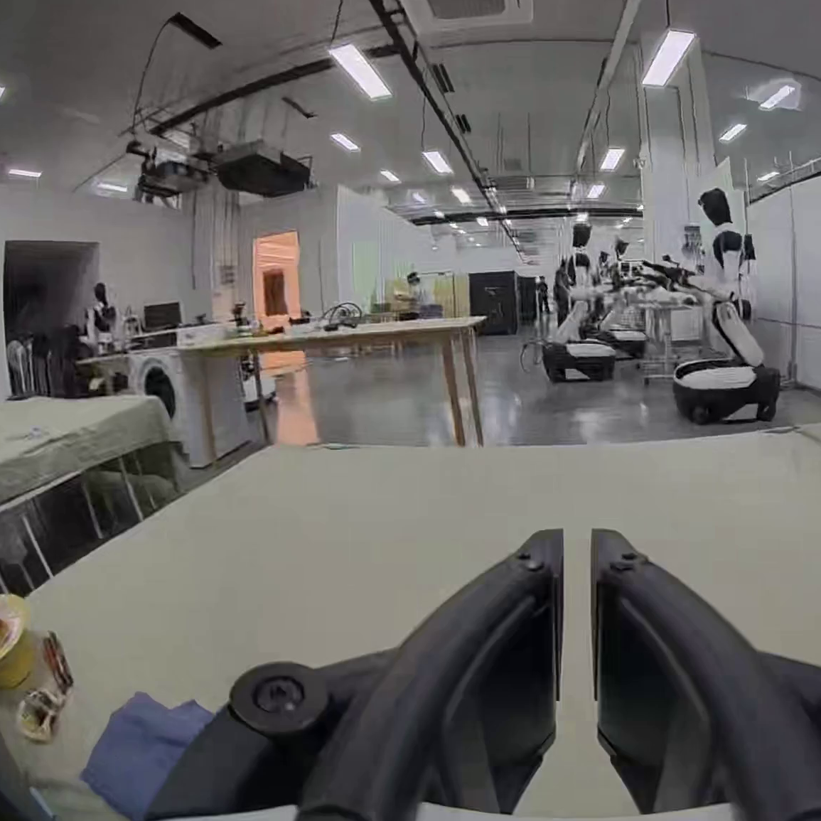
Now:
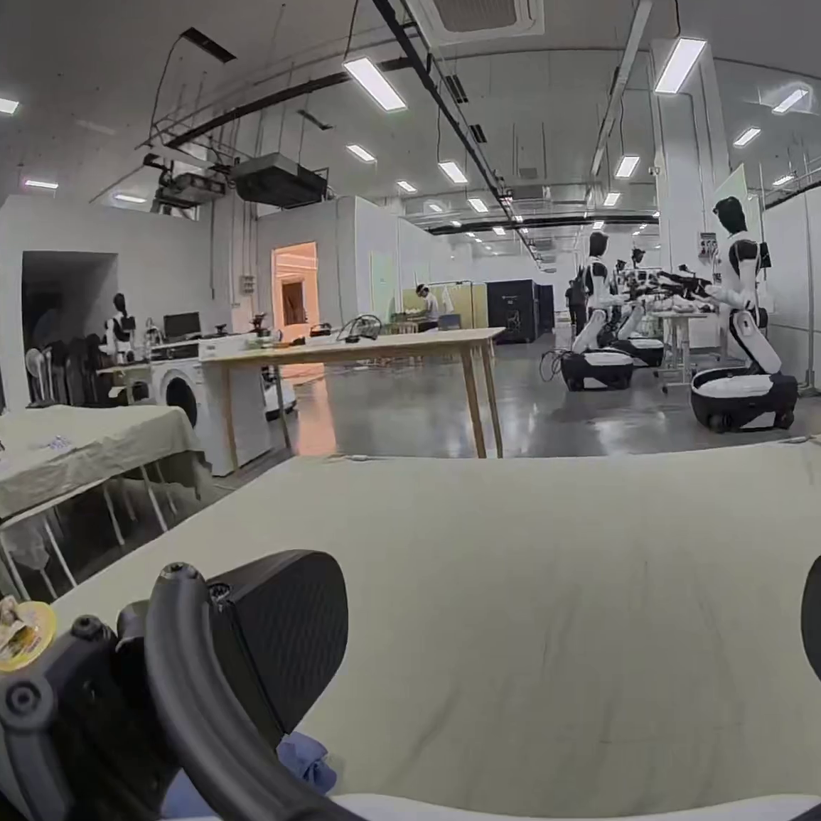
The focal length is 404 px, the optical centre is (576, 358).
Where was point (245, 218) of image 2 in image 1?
[227, 207]
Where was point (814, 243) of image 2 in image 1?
[798, 238]
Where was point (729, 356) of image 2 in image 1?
[712, 348]
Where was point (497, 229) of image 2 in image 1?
[480, 220]
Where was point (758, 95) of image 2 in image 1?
[745, 90]
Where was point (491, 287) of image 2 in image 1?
[473, 278]
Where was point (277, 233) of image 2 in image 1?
[259, 222]
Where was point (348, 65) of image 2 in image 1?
[334, 52]
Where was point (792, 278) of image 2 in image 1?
[776, 271]
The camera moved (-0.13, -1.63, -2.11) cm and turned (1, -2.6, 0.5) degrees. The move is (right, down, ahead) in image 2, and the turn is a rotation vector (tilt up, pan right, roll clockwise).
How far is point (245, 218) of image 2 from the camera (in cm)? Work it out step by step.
In image 1: (227, 207)
Lens distortion: too large to triangulate
Depth: about 582.5 cm
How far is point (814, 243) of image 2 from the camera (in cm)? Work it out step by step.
In image 1: (798, 238)
Lens distortion: too large to triangulate
Depth: about 302.3 cm
